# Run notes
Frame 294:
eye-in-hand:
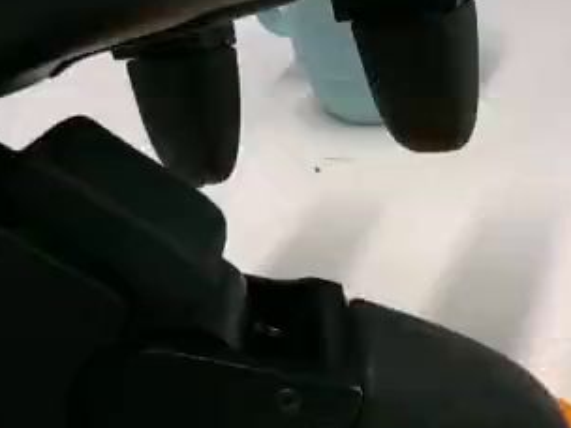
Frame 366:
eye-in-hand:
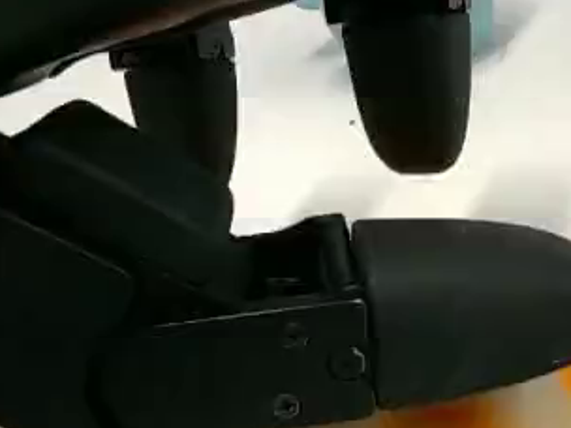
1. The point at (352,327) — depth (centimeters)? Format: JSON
{"result_cm": 8.5}
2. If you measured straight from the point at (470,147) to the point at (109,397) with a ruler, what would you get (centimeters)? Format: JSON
{"result_cm": 17.1}
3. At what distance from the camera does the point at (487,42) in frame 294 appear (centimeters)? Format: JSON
{"result_cm": 34.0}
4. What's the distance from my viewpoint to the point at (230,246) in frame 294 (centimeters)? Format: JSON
{"result_cm": 25.8}
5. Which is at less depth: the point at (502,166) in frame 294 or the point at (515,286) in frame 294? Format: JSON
{"result": "point at (515,286) in frame 294"}
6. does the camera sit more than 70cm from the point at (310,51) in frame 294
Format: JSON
{"result": false}
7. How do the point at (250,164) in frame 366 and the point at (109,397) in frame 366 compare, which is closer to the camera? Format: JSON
{"result": "point at (109,397) in frame 366"}
